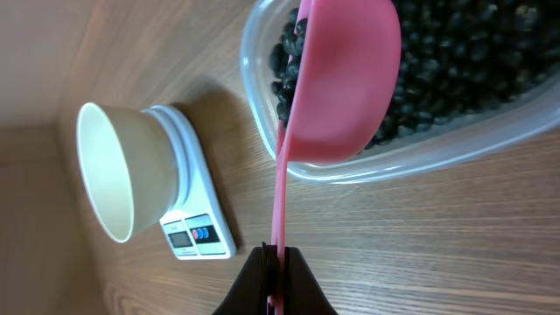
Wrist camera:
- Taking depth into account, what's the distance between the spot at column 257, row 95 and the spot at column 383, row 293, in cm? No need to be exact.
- 19 cm.
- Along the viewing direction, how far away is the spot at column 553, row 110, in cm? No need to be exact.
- 9 cm.
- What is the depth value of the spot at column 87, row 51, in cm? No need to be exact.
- 59 cm.
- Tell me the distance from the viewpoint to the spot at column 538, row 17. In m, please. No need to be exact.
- 0.11 m.
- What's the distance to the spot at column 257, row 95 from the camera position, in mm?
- 185 mm.
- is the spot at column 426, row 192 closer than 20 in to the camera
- Yes.
